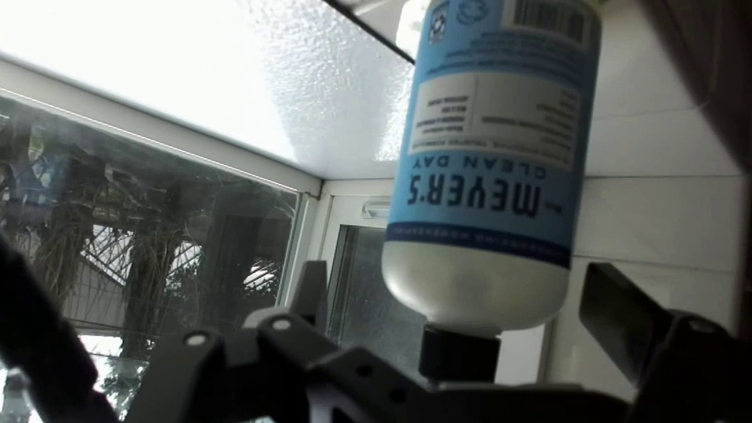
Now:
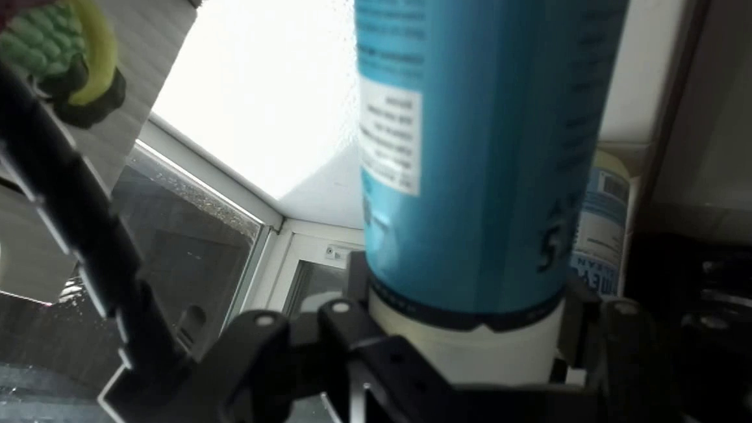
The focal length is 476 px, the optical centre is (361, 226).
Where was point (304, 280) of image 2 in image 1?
[349, 245]
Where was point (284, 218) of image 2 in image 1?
[323, 181]
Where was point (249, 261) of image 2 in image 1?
[293, 233]
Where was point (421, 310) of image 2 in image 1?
moved
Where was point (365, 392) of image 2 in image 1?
on the gripper
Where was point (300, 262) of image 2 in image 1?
[341, 227]
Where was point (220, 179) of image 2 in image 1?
[225, 150]
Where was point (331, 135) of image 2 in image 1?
[235, 61]
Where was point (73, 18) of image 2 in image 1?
out of view
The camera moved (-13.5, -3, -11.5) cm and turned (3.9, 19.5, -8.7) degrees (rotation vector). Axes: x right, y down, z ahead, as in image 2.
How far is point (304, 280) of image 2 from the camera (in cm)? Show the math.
Match in image 1: (349, 245)
Lens distortion: small
With the camera's turn undone = (349, 245) rotated by (-3.9, -19.5, 8.7) degrees = (173, 265)
Parallax in x = 173 - 304 = -131 px
Pixels from centre = 173 - 361 = -188 px
Depth = (focal length * move right - pixels from centre * move ahead) / parallax = (476 * (-13.5) - (-188) * (-11.5)) / (-131) = (-6426 - 2162) / (-131) = -8588 / (-131) = 65.6 cm
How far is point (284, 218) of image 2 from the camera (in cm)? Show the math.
Match in image 1: (323, 181)
Lens distortion: small
With the camera's turn undone = (323, 181) rotated by (-3.9, -19.5, 8.7) degrees = (155, 192)
Parallax in x = 155 - 284 = -129 px
Pixels from centre = 155 - 361 = -206 px
Depth = (focal length * move right - pixels from centre * move ahead) / parallax = (476 * (-13.5) - (-206) * (-11.5)) / (-129) = (-6426 - 2369) / (-129) = -8795 / (-129) = 68.2 cm
